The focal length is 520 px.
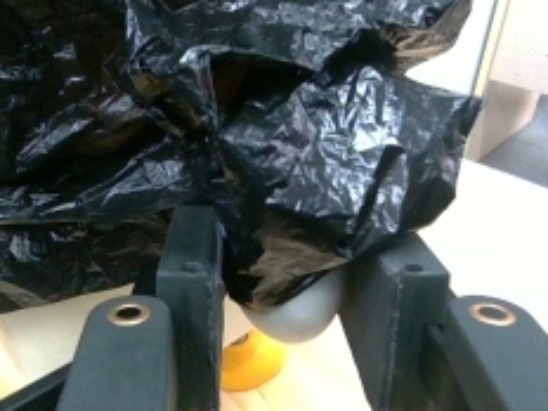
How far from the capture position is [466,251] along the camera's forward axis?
1.286ft

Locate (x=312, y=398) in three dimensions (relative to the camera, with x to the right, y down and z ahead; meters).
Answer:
(0.020, 0.104, 0.280)

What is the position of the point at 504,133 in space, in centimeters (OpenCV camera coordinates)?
(78.3, -24.7, 180.8)

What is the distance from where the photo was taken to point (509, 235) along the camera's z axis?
411 millimetres

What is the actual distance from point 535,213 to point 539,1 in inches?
44.07

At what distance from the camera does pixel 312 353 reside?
305 mm

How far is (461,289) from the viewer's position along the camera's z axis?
1.170 ft

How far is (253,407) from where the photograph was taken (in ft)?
0.896

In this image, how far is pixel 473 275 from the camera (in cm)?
36.9

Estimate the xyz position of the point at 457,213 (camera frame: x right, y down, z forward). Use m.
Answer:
(0.149, 0.007, 0.433)

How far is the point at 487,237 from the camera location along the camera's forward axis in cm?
40.6

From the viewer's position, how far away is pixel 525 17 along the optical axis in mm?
1361

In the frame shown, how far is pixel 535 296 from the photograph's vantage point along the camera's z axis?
1.163 ft
